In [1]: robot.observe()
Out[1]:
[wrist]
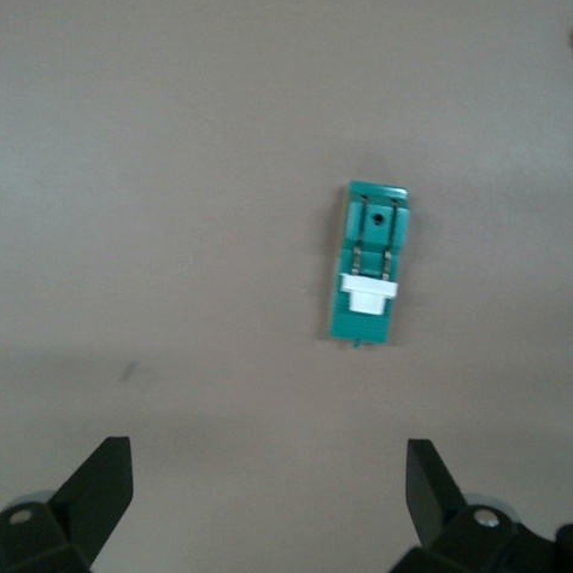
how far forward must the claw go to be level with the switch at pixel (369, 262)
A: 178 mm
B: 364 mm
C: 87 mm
A
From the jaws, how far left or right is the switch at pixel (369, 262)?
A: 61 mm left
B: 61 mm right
B
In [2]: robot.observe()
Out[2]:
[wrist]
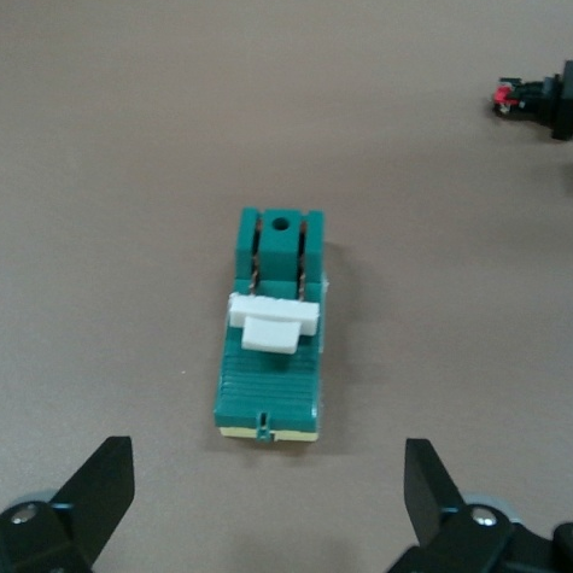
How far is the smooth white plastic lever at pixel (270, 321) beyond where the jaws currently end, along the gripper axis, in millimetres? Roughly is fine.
35 mm
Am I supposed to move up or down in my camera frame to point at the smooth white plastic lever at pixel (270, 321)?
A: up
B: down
A
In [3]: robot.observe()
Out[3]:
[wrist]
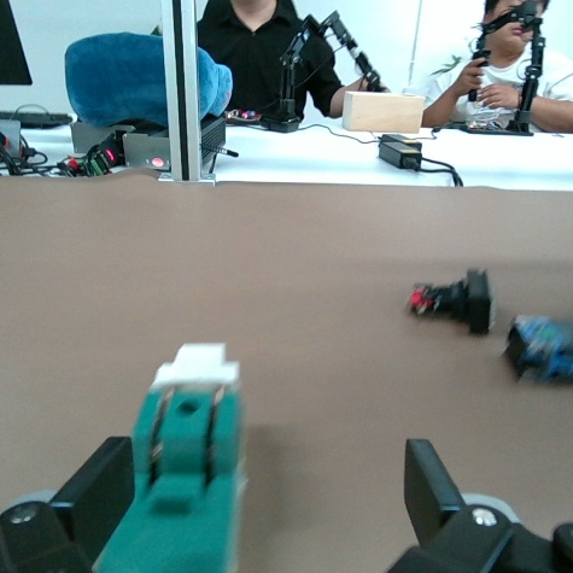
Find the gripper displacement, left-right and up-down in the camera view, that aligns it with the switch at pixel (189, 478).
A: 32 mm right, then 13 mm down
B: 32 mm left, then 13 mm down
B
